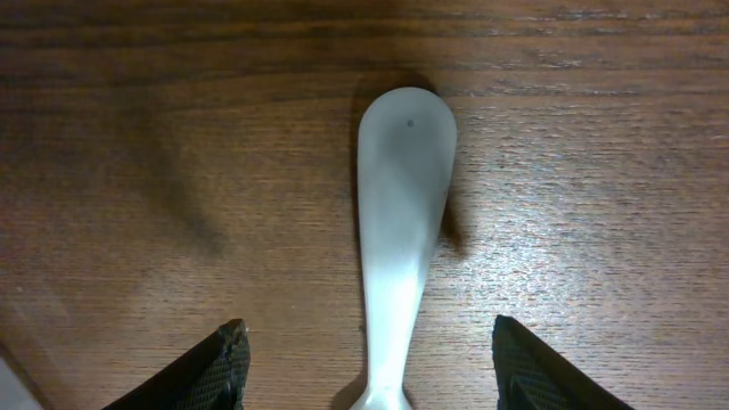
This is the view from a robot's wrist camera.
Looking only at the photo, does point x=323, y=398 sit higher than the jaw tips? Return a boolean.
False
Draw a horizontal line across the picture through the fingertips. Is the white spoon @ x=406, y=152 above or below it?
Above
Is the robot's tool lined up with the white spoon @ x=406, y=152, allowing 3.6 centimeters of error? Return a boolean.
False
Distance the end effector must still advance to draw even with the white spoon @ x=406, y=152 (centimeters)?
1.0 centimeters
